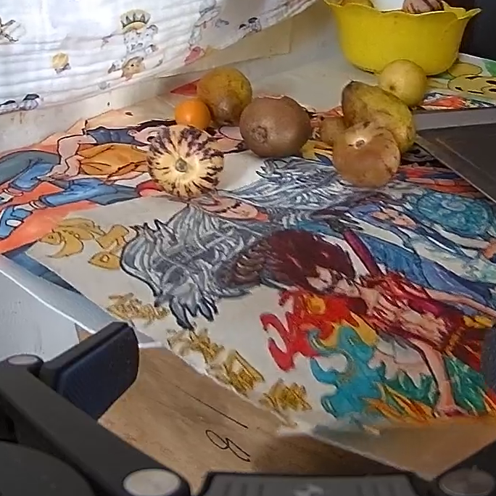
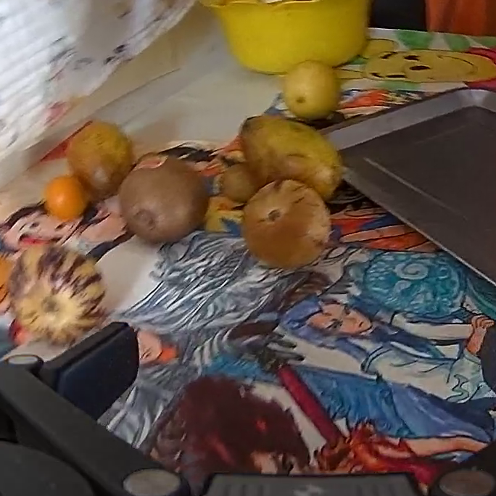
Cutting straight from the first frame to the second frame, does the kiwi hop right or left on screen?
left

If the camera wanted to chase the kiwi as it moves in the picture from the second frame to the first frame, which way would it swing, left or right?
right

